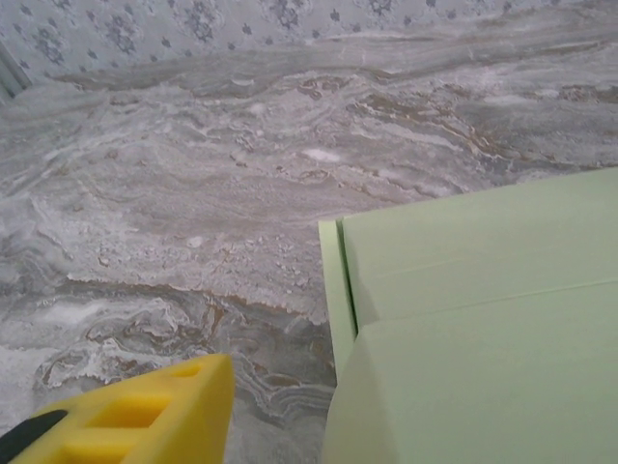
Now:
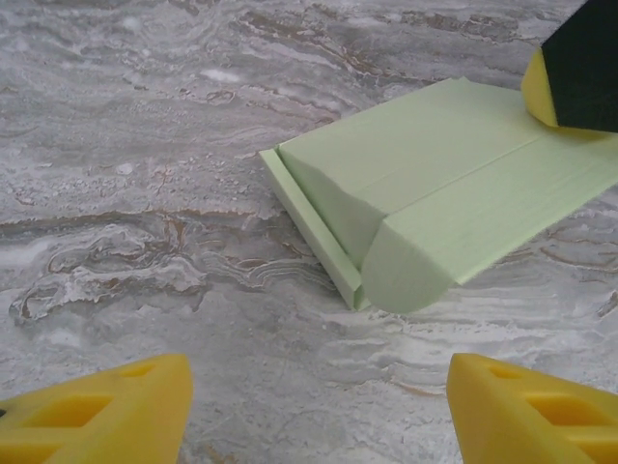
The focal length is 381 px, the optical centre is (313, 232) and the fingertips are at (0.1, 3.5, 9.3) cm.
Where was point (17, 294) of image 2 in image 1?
[51, 354]
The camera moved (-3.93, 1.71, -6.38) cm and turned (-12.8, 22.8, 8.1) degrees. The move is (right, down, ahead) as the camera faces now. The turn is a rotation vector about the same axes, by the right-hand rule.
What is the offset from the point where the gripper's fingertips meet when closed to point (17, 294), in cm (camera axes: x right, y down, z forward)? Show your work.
In image 1: (51, 354)
Lens distortion: small
Corrected for the turn = (51, 354) rotated by (12.8, -22.8, -8.1) degrees = (-212, 361)
Disparity in x = -212 - 17 = -229 px
Pixels from centre = -212 - 313 = -525 px
Depth = (focal length · move right - pixels from centre · move ahead) / disparity = (381 · (-3.93) - (-525) · (-6.38)) / (-229) = (-1497.33 - 3349.5) / (-229) = -4846.83 / (-229) = 21.2 cm
Right of the camera ≈ -16.7 cm
Down from the camera ≈ 3.5 cm
From the fingertips = (right, down, depth) - fingertips = (-16.7, 3.5, 21.2) - (0.1, 3.5, 9.3) = (-16.8, 0.0, 11.9) cm
Is that point where the fingertips would close? no
